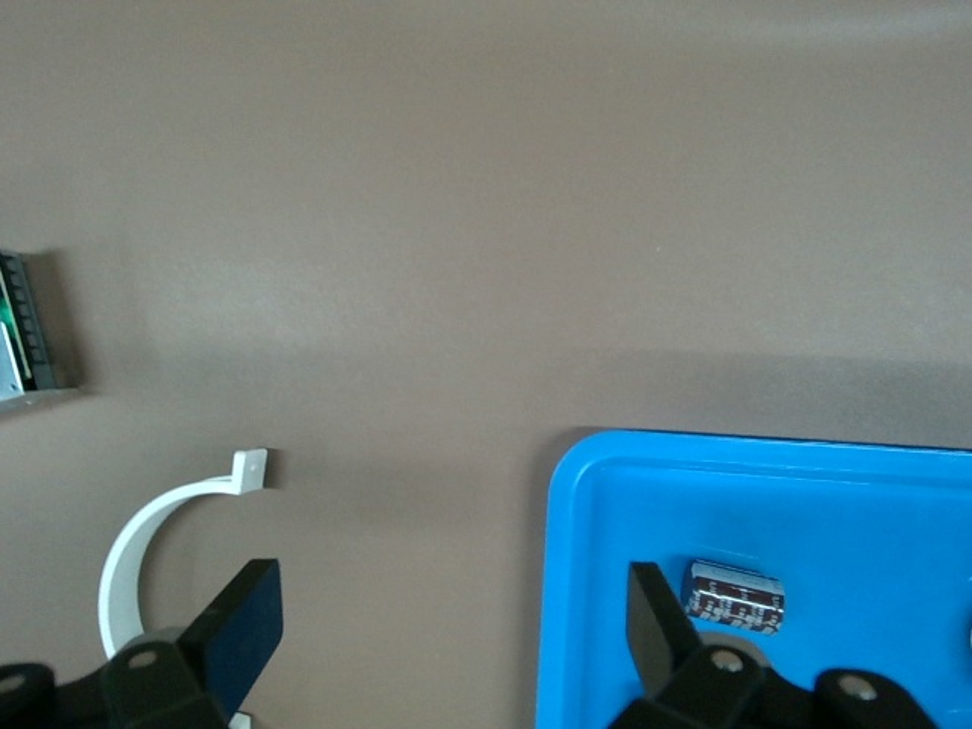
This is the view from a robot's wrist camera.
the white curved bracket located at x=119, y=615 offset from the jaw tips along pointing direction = 7 inches
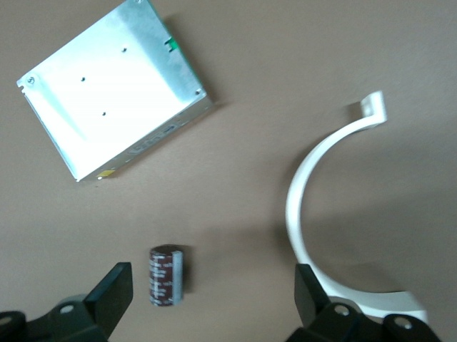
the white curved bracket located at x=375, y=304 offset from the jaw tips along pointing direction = 2 inches
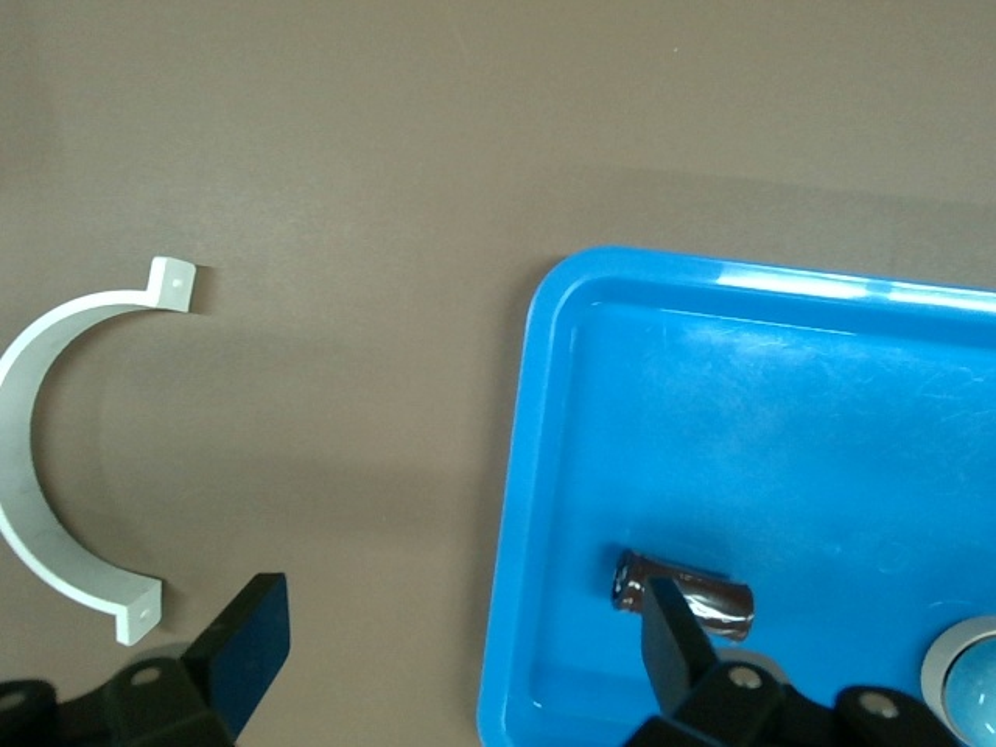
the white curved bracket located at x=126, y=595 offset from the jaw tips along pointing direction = 6 inches
